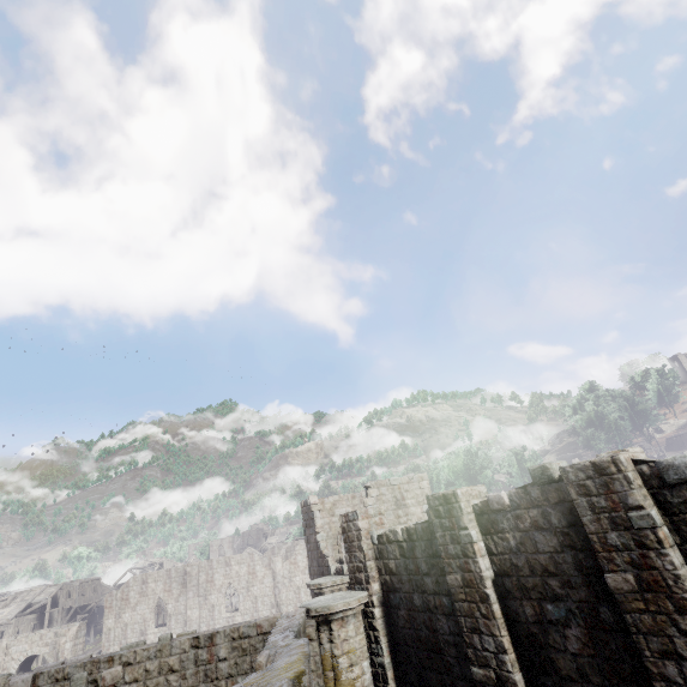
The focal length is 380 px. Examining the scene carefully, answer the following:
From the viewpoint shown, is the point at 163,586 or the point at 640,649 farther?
the point at 163,586

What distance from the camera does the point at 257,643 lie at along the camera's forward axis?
38.2 ft

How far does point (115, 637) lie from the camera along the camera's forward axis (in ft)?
145

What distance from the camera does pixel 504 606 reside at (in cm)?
961

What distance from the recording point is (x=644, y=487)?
7.47m

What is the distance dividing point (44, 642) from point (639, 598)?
2390 inches

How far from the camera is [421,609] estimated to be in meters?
11.8

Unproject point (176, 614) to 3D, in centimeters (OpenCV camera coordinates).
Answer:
(-1904, 3136, 4482)

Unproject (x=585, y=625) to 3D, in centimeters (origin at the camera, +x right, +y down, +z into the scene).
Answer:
(510, 597, 811)

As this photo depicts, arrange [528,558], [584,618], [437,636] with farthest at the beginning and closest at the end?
[437,636], [528,558], [584,618]

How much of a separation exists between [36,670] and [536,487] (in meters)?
15.4

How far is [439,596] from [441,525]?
2.21m

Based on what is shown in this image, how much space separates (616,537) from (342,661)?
9.17 m

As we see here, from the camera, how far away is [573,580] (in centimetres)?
838

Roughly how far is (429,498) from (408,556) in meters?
2.56

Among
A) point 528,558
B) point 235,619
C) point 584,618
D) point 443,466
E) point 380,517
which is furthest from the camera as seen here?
point 443,466

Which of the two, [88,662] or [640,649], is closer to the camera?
[640,649]

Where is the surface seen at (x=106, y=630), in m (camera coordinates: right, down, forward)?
(-26.80, 32.72, 44.38)

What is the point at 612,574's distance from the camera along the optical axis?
24.5ft

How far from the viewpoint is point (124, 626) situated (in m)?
44.7

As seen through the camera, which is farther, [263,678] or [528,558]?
[528,558]

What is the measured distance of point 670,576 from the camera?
6765 millimetres

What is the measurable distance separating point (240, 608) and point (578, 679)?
46.4m
